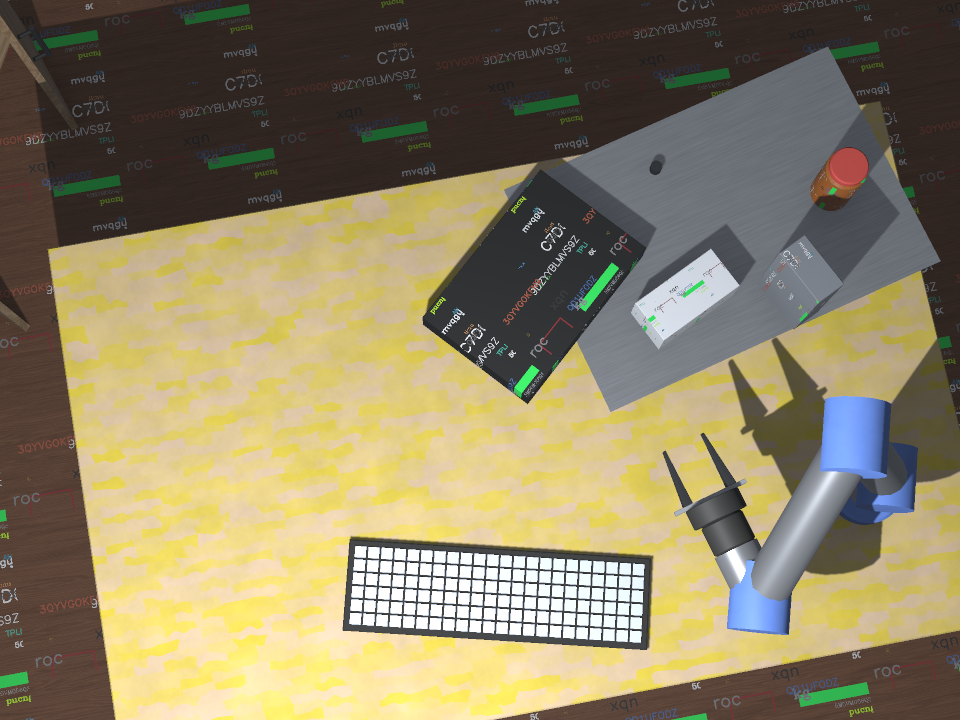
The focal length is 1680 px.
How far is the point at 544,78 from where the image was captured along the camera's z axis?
11.467ft

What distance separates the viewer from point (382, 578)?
2.407 m

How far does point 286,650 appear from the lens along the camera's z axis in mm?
2403

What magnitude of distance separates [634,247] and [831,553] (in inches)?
20.75

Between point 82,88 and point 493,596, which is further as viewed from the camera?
point 82,88

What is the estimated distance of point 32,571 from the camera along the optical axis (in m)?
3.296

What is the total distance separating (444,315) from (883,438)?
0.712m

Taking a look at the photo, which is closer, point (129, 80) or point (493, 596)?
point (493, 596)

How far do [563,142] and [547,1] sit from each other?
0.310 metres

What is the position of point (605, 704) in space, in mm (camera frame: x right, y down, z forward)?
(243, 666, 3257)

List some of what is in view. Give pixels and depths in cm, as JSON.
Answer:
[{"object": "keyboard", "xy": [497, 594], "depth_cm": 240.7}, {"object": "jar", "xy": [839, 179], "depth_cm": 239.8}]

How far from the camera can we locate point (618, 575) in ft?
7.917

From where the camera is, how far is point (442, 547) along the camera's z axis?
2.419 m

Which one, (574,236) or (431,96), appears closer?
(574,236)

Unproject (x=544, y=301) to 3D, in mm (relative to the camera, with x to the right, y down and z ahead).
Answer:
(94, -85, 2447)

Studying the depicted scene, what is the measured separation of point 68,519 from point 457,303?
4.043ft

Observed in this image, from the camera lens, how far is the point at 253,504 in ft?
8.012

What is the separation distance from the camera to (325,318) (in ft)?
8.185
